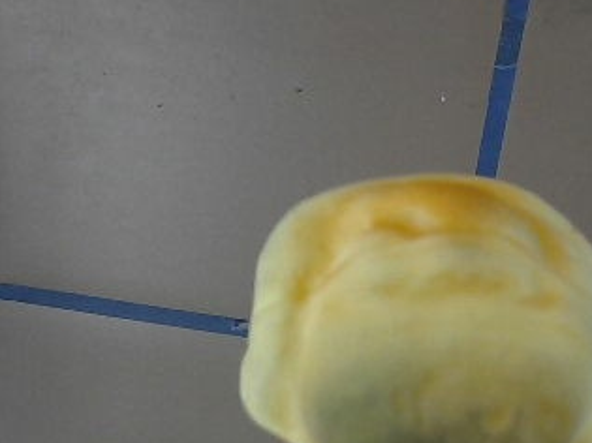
less depth (point (461, 23) vs point (530, 380)): point (530, 380)
less depth (point (188, 2) vs point (386, 438)): point (386, 438)
point (455, 77) distance from viewpoint: 39.7 cm
range to point (286, 8): 39.7 cm
point (566, 83) depth value: 39.1 cm
